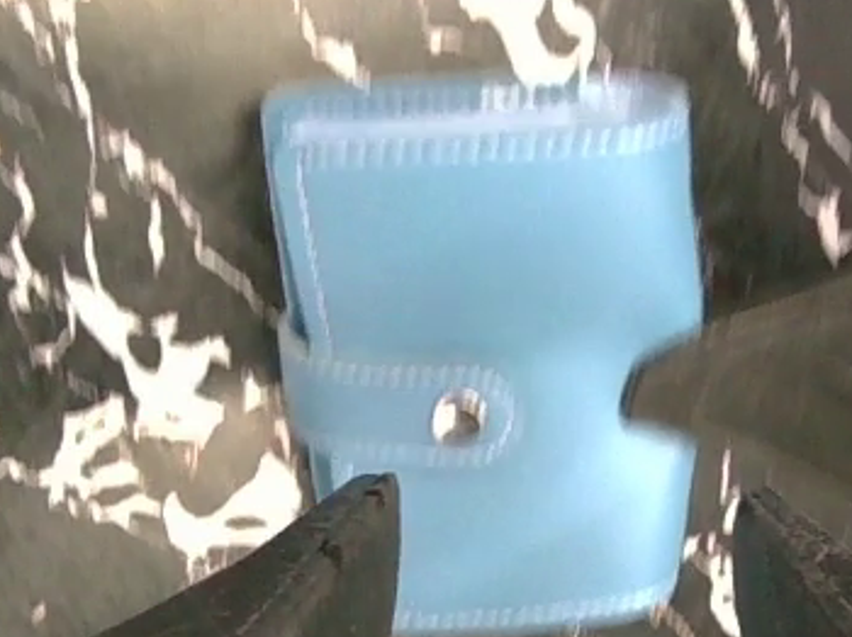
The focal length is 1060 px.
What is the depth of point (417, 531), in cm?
20.4
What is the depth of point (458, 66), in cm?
21.7
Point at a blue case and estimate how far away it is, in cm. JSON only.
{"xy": [483, 375], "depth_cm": 18.9}
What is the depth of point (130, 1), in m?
0.19
